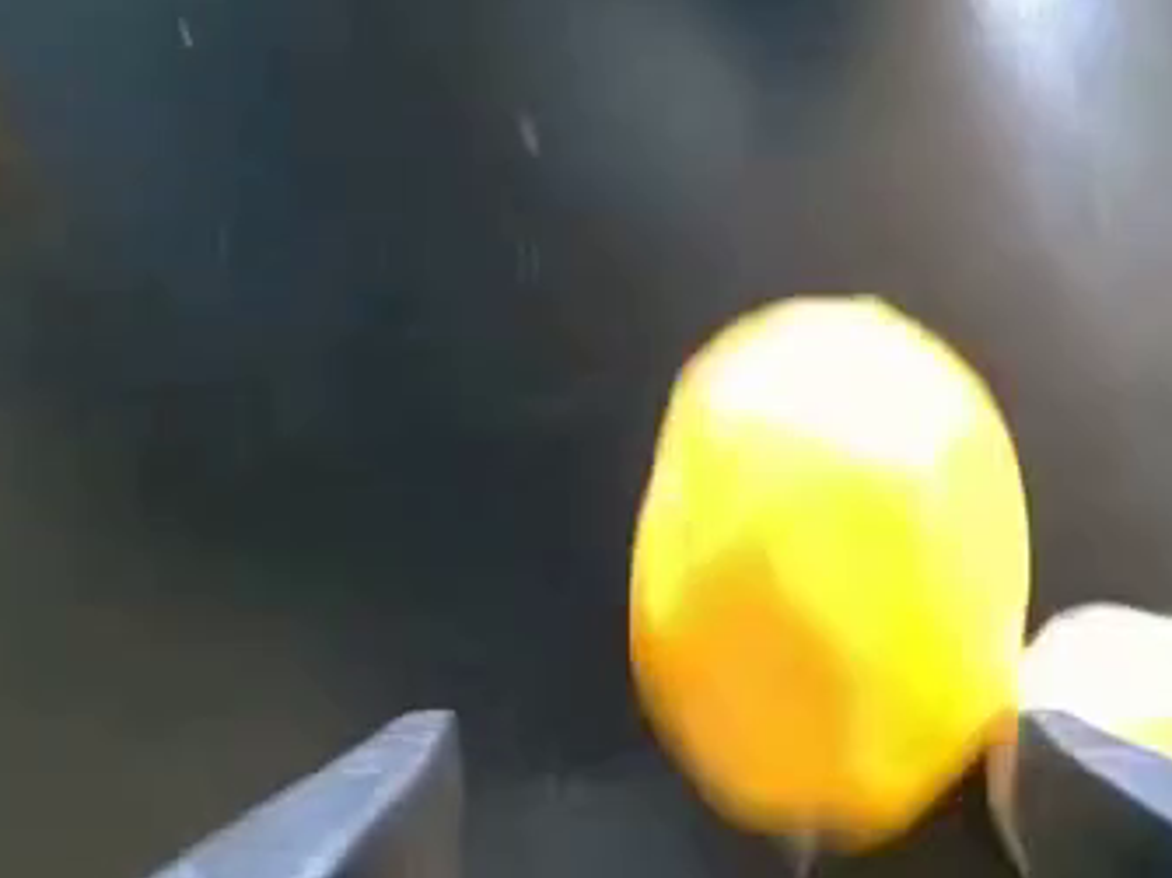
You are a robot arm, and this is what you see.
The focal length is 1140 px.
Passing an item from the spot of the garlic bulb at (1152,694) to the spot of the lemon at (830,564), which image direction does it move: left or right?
Left
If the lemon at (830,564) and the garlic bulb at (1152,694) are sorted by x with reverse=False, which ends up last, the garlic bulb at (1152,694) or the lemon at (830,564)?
The garlic bulb
